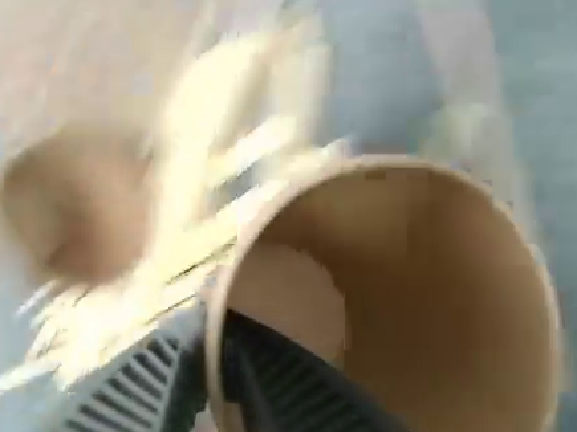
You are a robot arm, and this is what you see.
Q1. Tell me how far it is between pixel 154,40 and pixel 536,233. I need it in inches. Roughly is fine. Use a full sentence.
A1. The 3D distance between pixel 154,40 and pixel 536,233 comes to 8 inches.

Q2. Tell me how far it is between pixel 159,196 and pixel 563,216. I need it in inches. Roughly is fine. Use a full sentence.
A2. The 3D distance between pixel 159,196 and pixel 563,216 comes to 7 inches.

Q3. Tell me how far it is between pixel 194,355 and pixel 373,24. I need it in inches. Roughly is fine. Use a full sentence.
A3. The 3D distance between pixel 194,355 and pixel 373,24 comes to 8 inches.

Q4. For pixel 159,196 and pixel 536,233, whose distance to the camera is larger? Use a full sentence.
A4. For pixel 159,196 versus pixel 536,233, the deeper object is pixel 159,196.

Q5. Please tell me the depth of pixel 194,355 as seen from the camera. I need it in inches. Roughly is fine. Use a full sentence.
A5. The camera sees pixel 194,355 at a depth of 5 inches.

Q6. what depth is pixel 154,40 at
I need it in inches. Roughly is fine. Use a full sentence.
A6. The picture puts pixel 154,40 at a depth of 11 inches.

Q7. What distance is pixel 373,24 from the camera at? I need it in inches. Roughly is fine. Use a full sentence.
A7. Pixel 373,24 lies at roughly 11 inches from the camera.

